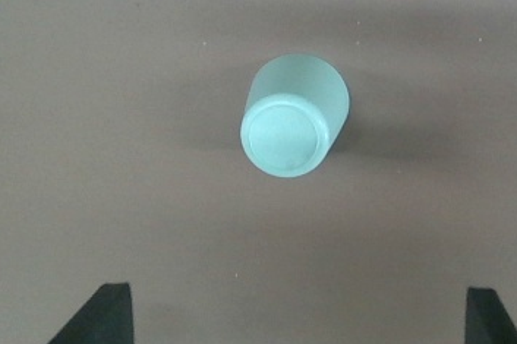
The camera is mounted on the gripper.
**Question:** Estimate the left/right move needed to align the gripper with the light blue cup @ (298, 98). I need it in mm.
**Answer:** left by 15

**Question:** how far up or down should you move the gripper, in its own frame, to line up on the light blue cup @ (298, 98), in mm?
**Answer:** up by 35

**Question:** From the fingertips, how far forward (along the gripper axis) is the light blue cup @ (298, 98), in mm?
**Answer:** 195

